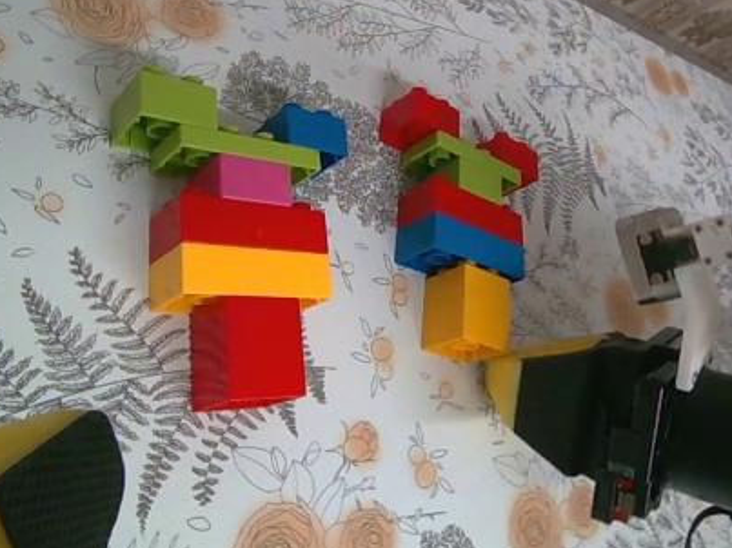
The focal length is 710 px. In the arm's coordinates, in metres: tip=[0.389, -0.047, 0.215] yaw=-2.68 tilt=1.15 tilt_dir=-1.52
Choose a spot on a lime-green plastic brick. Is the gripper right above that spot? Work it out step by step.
Lime-green plastic brick: pixel (160, 100)
Spot straight below the gripper: (44, 536)
Offset right in the image ≈ -0.007 m, after correcting for the viewing angle (in raw pixels, the point is right of the landing spot)
Offset up in the image ≈ 0.148 m
Image right, in the arm's axes = (cos(yaw), sin(yaw)) = (cos(-2.68), sin(-2.68)) = (-0.895, -0.445)
Image up, in the arm's axes = (-sin(yaw), cos(yaw)) = (0.445, -0.895)
Move = offset right × image right + offset up × image up = -0.007 × (-0.895, -0.445) + 0.148 × (0.445, -0.895) = (0.072, -0.129) m
Goal = tip + move = (0.389, -0.047) + (0.072, -0.129) = (0.461, -0.176) m
Length of the move = √(0.072² + (-0.129)²) = 0.148 m
Lined up (within 0.02 m)? 0.148 ≥ 0.02, so no
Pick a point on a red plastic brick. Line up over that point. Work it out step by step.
Red plastic brick: pixel (246, 336)
Spot straight below the gripper: (44, 536)
Offset right in the image ≈ 0.044 m
Offset up in the image ≈ 0.066 m
Image right, in the arm's axes = (cos(yaw), sin(yaw)) = (cos(-2.68), sin(-2.68)) = (-0.895, -0.445)
Image up, in the arm's axes = (-sin(yaw), cos(yaw)) = (0.445, -0.895)
Move = offset right × image right + offset up × image up = 0.044 × (-0.895, -0.445) + 0.066 × (0.445, -0.895) = (-0.010, -0.079) m
Goal = tip + move = (0.389, -0.047) + (-0.010, -0.079) = (0.379, -0.126) m
Length of the move = √((-0.010)² + (-0.079)²) = 0.080 m
Lined up before the move (within 0.02 m)? 0.080 ≥ 0.02, so no
